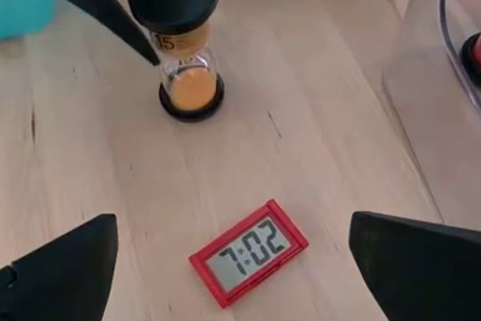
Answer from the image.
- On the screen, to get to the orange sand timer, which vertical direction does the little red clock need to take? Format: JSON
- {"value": "up"}
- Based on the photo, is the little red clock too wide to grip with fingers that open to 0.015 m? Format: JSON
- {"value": true}
